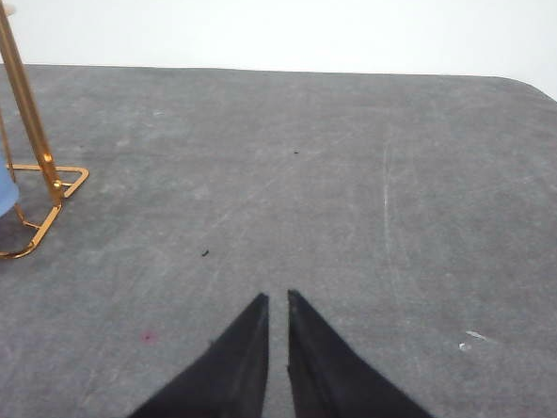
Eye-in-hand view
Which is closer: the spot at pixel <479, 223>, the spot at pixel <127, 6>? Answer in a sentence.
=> Comparing the spot at pixel <479, 223> and the spot at pixel <127, 6>, the smaller distance from the camera belongs to the spot at pixel <479, 223>.
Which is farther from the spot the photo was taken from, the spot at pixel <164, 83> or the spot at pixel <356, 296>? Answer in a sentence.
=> Depth comparison of the spot at pixel <164, 83> and the spot at pixel <356, 296>: the farther is the spot at pixel <164, 83>.
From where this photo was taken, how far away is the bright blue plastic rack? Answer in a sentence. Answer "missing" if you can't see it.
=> missing
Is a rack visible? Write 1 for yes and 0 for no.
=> 1
